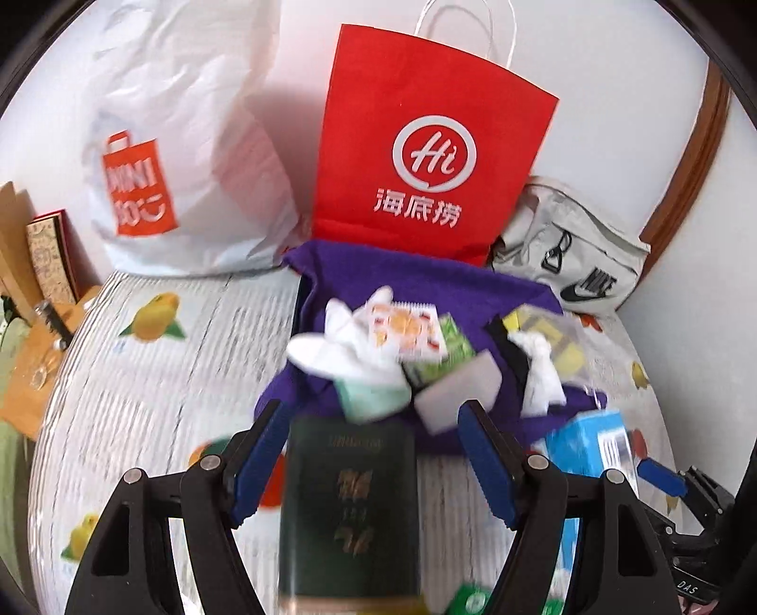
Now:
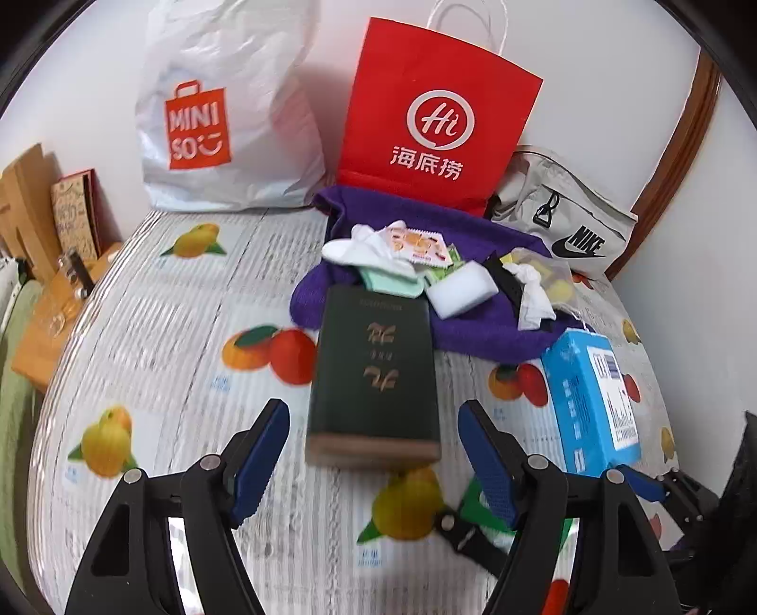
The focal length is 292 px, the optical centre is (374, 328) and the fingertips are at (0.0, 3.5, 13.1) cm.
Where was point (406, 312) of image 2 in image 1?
[385, 448]
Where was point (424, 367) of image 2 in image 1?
[403, 522]
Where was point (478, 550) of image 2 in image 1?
out of view
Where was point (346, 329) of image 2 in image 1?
[313, 482]
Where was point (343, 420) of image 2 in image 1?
[314, 583]
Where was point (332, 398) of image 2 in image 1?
[301, 560]
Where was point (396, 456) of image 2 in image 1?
[372, 611]
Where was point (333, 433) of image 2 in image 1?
[304, 596]
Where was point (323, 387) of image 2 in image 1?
[290, 550]
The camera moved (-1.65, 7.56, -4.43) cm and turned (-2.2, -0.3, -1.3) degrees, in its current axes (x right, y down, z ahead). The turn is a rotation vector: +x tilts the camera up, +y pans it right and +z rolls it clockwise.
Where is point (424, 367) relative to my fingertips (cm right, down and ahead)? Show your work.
In image 1: (403, 522)
Lens distortion: too large to triangulate
Depth by eye ≈ 18.3 cm
Right of the camera = (x − centre x) × depth / focal length = (424 − 374) × 18.3 / 292 = 3.1 cm
Down from the camera = (y − centre y) × depth / focal length = (367 − 328) × 18.3 / 292 = 2.4 cm
From the fingertips = (right, down, depth) − fingertips = (3.1, 2.4, 18.3) − (0.0, 3.5, 13.1) = (3.1, -1.1, 5.2) cm
Between the fingers? no
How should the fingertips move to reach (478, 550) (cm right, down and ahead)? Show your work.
In image 1: out of view, so can't triangulate
Depth by eye ≈ 16.6 cm
Right of the camera ≈ 8.0 cm
Down from the camera ≈ 17.2 cm
From the fingertips = (right, down, depth) − fingertips = (8.0, 17.2, 16.6) − (0.0, 3.5, 13.1) = (8.0, 13.7, 3.5) cm
Between the fingers? no
